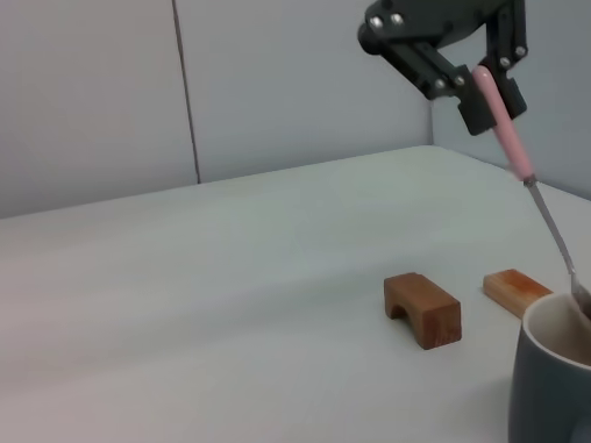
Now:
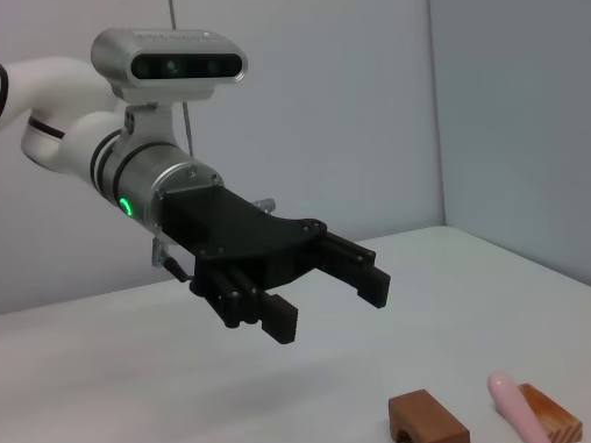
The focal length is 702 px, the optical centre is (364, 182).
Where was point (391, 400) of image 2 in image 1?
[386, 280]
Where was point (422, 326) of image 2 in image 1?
[412, 227]
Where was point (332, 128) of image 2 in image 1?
[322, 44]
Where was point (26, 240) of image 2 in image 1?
[19, 146]
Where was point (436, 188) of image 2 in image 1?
[424, 108]
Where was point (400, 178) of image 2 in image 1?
[389, 97]
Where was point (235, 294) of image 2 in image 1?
moved
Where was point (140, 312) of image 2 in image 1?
[135, 216]
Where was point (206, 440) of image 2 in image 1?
[210, 318]
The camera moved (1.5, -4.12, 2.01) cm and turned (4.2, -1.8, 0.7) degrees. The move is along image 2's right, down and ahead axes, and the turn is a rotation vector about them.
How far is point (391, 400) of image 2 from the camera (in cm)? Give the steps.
Same point in image 1: (386, 280)
Lens distortion: small
With the camera's turn undone = (386, 280) rotated by (-4.2, 1.8, -0.7) degrees = (410, 333)
Disparity in y = 333 - 400 = -67 px
Pixels from centre = 333 - 182 = 151 px
Depth = (focal length × move down - pixels from centre × move ahead) / disparity = (702 × (-4.12) - 151 × 2.01) / (-67) = (-2892.24 - 303.51) / (-67) = -3195.75 / (-67) = 47.7 cm
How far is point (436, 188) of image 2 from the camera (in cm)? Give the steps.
Same point in image 1: (424, 108)
Lens distortion: small
With the camera's turn undone = (424, 108) rotated by (-4.2, 1.8, -0.7) degrees = (445, 159)
Disparity in y = 159 - 188 = -29 px
Pixels from centre = 159 - 182 = -23 px
Depth = (focal length × move down - pixels from centre × move ahead) / disparity = (702 × (-4.12) - (-23) × 2.01) / (-29) = (-2892.24 - (-46.23)) / (-29) = -2846.01 / (-29) = 98.1 cm
